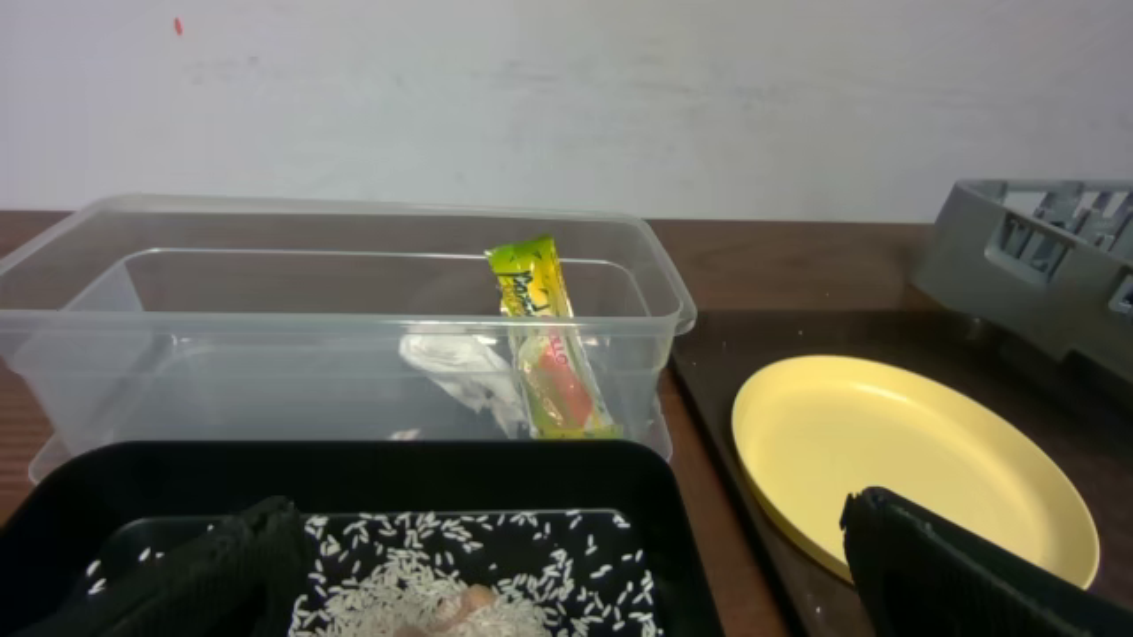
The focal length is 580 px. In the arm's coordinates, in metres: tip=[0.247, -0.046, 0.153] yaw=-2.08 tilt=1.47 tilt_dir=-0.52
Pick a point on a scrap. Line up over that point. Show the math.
Scrap: pixel (464, 370)
Spot straight below the gripper: below the picture
Offset right in the picture ≈ -0.040 m
Offset up in the picture ≈ 0.152 m
Picture right, in the arm's axes = (cos(yaw), sin(yaw)) = (cos(-2.08), sin(-2.08)) = (-0.487, -0.873)
Picture up, in the arm's axes = (-sin(yaw), cos(yaw)) = (0.873, -0.487)
Move = offset right × picture right + offset up × picture up = -0.040 × (-0.487, -0.873) + 0.152 × (0.873, -0.487) = (0.152, -0.039) m
New position = tip + move = (0.247, -0.046) + (0.152, -0.039) = (0.399, -0.085) m
Length of the move = √(0.152² + (-0.039)²) = 0.157 m
Lined up before moving (within 0.02 m)? 0.157 ≥ 0.02, so no
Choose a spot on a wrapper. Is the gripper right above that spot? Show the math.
Wrapper: pixel (540, 337)
Spot straight below the gripper: below the picture
Offset right in the picture ≈ -0.007 m
Offset up in the picture ≈ 0.155 m
Picture right, in the arm's axes = (cos(yaw), sin(yaw)) = (cos(-2.08), sin(-2.08)) = (-0.487, -0.873)
Picture up, in the arm's axes = (-sin(yaw), cos(yaw)) = (0.873, -0.487)
Move = offset right × picture right + offset up × picture up = -0.007 × (-0.487, -0.873) + 0.155 × (0.873, -0.487) = (0.139, -0.069) m
New position = tip + move = (0.247, -0.046) + (0.139, -0.069) = (0.386, -0.115) m
Length of the move = √(0.139² + (-0.069)²) = 0.155 m
Lined up (within 0.02 m)? 0.155 ≥ 0.02, so no
